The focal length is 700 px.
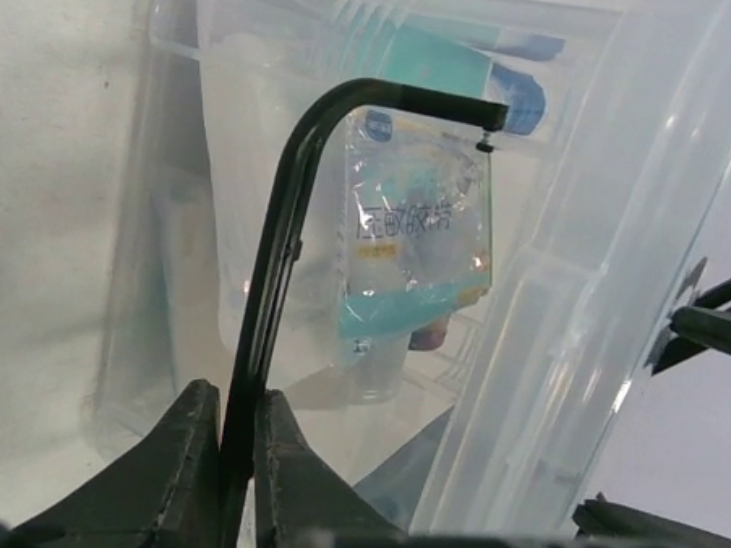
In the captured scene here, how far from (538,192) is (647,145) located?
1.8cm

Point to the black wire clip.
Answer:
(287,231)

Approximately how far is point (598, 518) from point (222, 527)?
8.6 cm

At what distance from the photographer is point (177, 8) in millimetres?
181

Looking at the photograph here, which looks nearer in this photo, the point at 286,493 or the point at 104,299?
the point at 286,493

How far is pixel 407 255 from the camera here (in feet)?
0.680

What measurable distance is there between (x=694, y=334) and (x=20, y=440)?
0.550 ft

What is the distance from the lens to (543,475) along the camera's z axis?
0.130 metres

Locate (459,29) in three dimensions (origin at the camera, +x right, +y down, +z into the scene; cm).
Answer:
(1.8, -5.0, 15.1)

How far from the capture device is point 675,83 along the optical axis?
0.384 ft

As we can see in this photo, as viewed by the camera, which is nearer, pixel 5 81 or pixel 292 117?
pixel 5 81

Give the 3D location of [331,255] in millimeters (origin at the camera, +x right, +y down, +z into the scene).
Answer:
(-10, -5, 195)

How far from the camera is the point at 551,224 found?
124 mm

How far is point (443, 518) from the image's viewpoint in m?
0.136

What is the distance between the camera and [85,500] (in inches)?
3.10

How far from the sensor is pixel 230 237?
7.22 inches

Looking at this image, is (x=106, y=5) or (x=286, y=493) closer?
(x=286, y=493)

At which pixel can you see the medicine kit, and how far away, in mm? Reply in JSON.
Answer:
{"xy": [187, 117], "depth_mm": 197}

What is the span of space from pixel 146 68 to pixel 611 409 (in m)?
0.135
